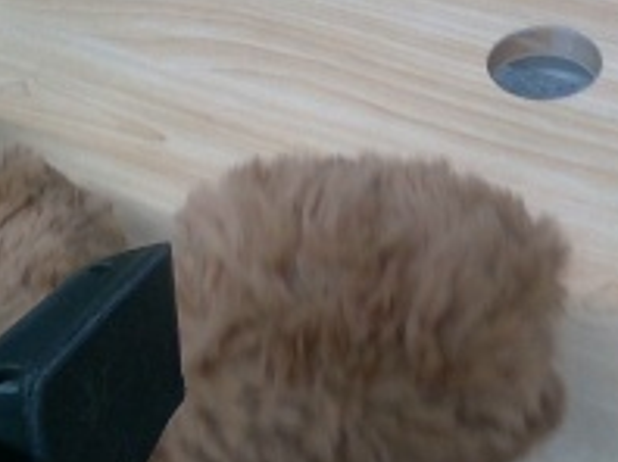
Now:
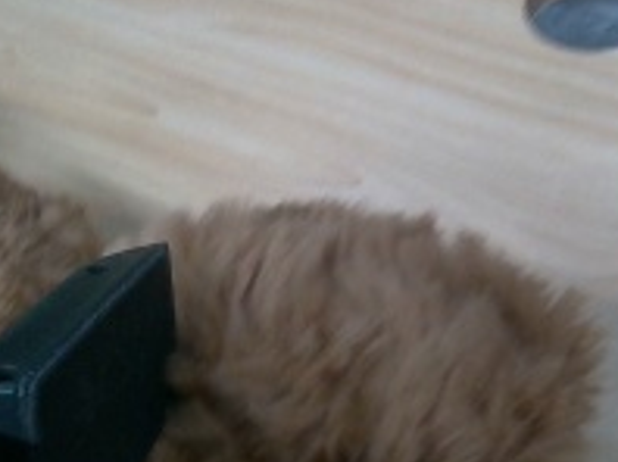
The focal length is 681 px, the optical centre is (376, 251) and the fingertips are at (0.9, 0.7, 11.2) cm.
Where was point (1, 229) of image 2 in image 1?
[56, 208]
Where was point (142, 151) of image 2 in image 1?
[151, 171]
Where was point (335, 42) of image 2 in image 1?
[325, 86]
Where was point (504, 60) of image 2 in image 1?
[471, 104]
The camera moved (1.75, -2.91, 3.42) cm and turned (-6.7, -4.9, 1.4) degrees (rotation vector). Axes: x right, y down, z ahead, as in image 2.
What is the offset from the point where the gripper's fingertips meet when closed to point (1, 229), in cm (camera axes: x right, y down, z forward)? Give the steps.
Same point in image 1: (56, 208)
Lens distortion: small
With the camera's turn undone = (56, 208) rotated by (6.7, 4.9, -1.4) degrees = (119, 137)
Shift in x = 119 - 1 = 118 px
Pixels from centre = 119 - 376 = -257 px
Depth = (focal length * move right - pixels from centre * move ahead) / shift = (681 * 1.75 - (-257) * 3.42) / 118 = (1191.75 - (-878.94)) / 118 = 2070.69 / 118 = 17.5 cm
Right of the camera = (x - centre x) * depth / focal length = (1 - 376) * 17.5 / 681 = -9.6 cm
Down from the camera = (y - centre y) * depth / focal length = (229 - 251) * 17.5 / 681 = -0.6 cm
From the fingertips = (right, down, depth) - fingertips = (-9.6, -0.6, 17.5) - (0.9, 0.7, 11.2) = (-10.5, -1.3, 6.3) cm
If I closed now, would that point be between the fingertips? no
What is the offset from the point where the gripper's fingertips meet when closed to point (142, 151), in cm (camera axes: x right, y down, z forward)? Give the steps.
Same point in image 1: (151, 171)
Lens distortion: small
With the camera's turn undone = (151, 171) rotated by (6.7, 4.9, -1.4) degrees = (207, 97)
Shift in x = 207 - 142 = 65 px
Pixels from centre = 207 - 376 = -169 px
Depth = (focal length * move right - pixels from centre * move ahead) / shift = (681 * 1.75 - (-169) * 3.42) / 65 = (1191.75 - (-577.98)) / 65 = 1769.73 / 65 = 27.2 cm
Right of the camera = (x - centre x) * depth / focal length = (142 - 376) * 27.2 / 681 = -9.3 cm
Down from the camera = (y - centre y) * depth / focal length = (151 - 251) * 27.2 / 681 = -4.0 cm
From the fingertips = (right, down, depth) - fingertips = (-9.3, -4.0, 27.2) - (0.9, 0.7, 11.2) = (-10.2, -4.7, 16.0) cm
If I closed now, would that point be between the fingertips? no
